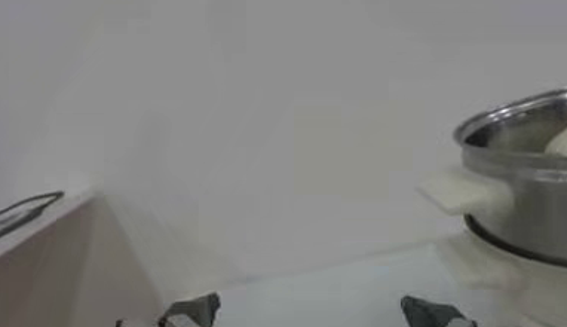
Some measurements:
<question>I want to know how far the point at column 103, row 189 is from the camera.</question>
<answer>76.6 cm</answer>
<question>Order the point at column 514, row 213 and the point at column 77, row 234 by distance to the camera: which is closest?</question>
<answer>the point at column 514, row 213</answer>
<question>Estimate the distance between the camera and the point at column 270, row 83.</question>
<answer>71.1 cm</answer>
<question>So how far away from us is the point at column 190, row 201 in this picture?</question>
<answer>75.7 cm</answer>
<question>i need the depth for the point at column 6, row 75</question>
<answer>74.3 cm</answer>
